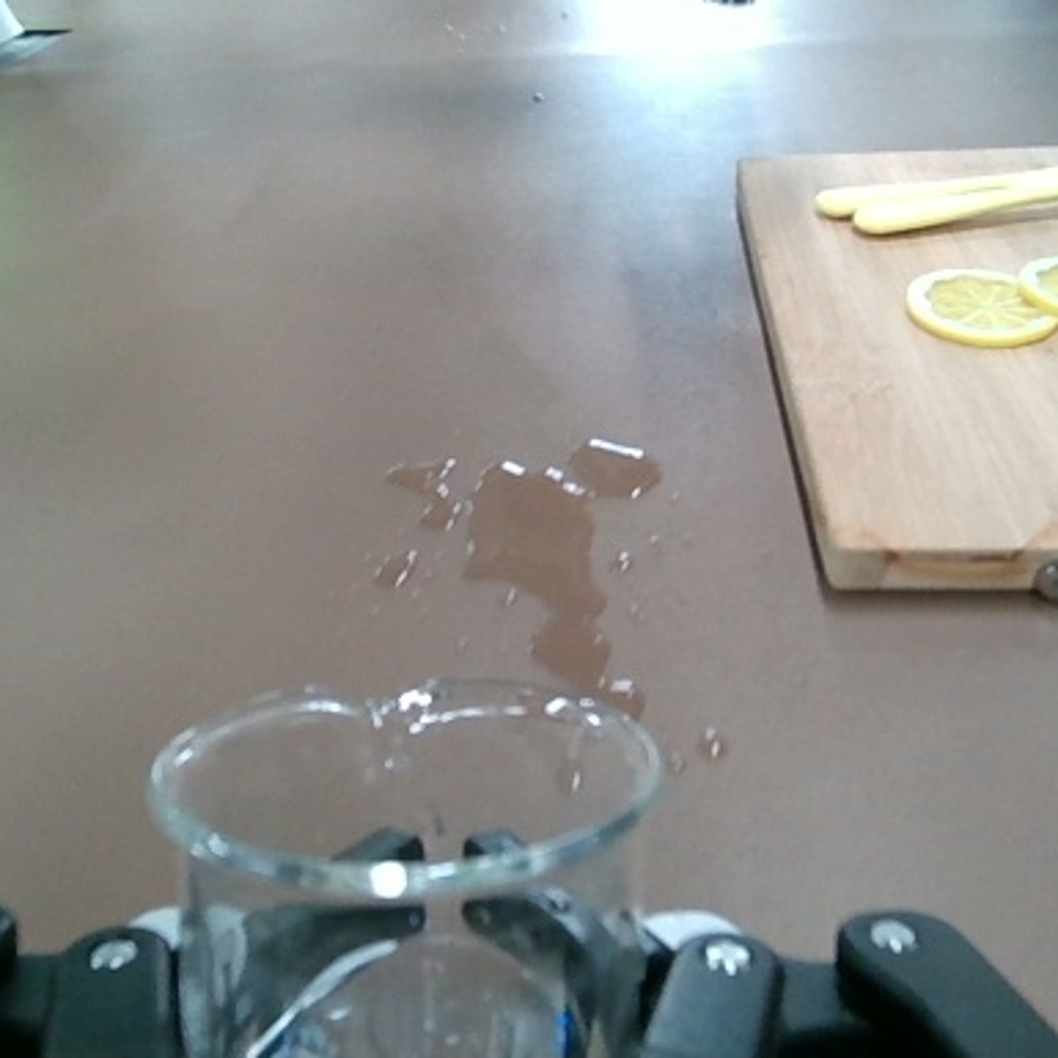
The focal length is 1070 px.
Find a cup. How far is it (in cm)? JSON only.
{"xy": [413, 935], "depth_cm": 11.2}
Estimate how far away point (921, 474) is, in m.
0.34
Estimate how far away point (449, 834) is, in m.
0.17
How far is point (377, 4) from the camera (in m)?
1.04
